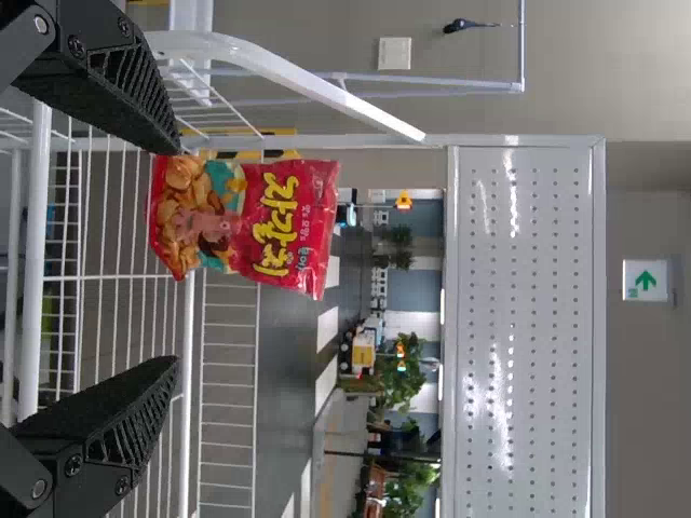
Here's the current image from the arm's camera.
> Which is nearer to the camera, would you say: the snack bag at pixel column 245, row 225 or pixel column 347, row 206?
snack bag at pixel column 245, row 225
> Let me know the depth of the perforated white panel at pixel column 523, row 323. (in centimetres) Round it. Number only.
52
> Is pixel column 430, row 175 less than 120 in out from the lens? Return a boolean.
True
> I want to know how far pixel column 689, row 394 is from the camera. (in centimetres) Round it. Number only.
220
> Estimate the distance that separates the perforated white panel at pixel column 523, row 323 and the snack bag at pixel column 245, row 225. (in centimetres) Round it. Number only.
36
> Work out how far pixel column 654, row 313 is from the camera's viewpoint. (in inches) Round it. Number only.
90
